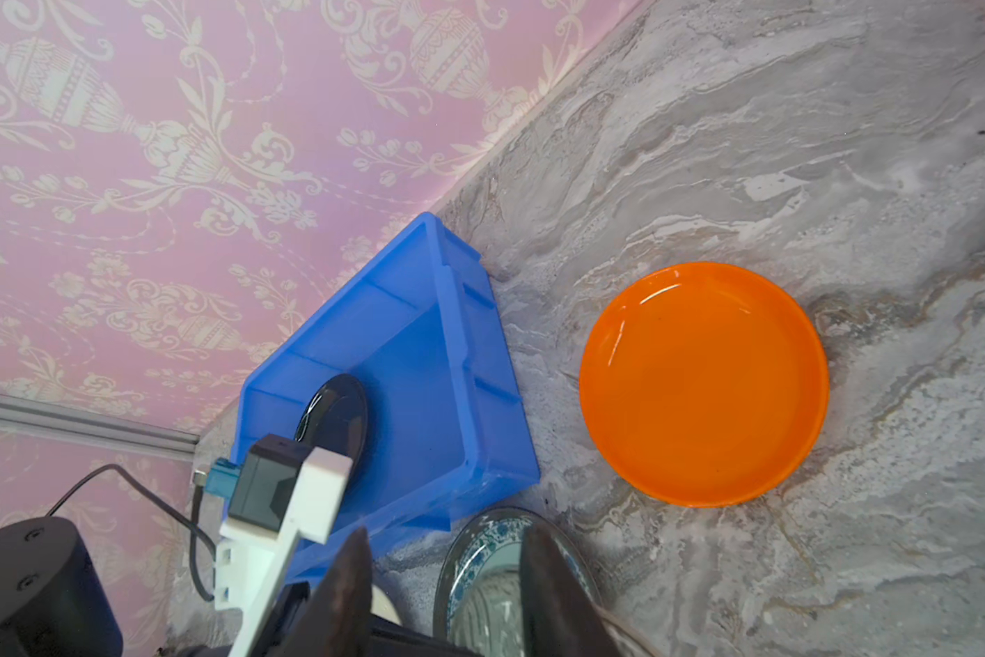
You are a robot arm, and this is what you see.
- Which horizontal direction in the frame leads the orange plate near (702, 371) to the blue-patterned plate near (489, 543)?
A) left
B) right
- A)
- For moving the orange plate near (702, 371) to the blue-patterned plate near (489, 543), state the direction in the image: up or down.
A) up
B) down
- B)
